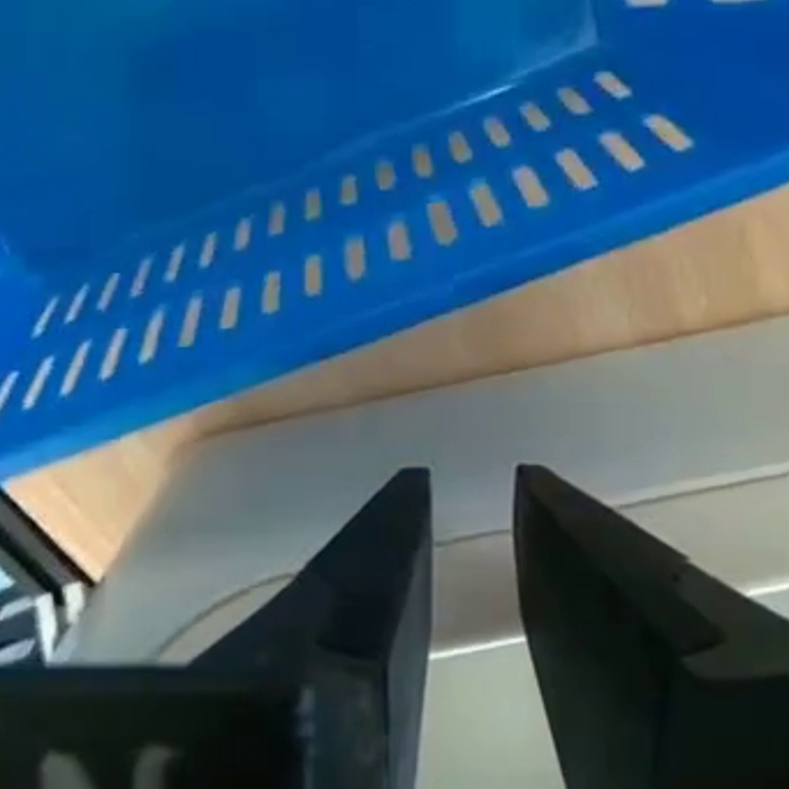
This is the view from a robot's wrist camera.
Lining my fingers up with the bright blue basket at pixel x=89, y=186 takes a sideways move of 4 inches to the left.
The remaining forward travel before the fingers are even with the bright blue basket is 4 inches.
